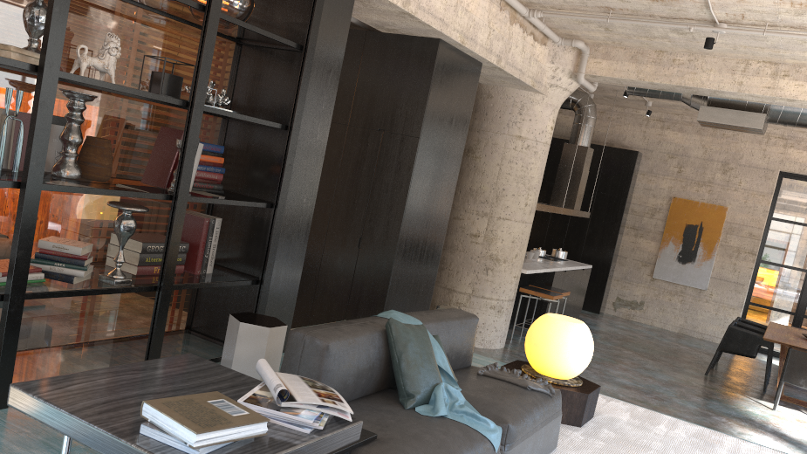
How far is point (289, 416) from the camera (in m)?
2.599
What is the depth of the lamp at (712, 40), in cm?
672.0
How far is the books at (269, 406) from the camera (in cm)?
259.7
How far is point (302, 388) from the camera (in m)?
2.611
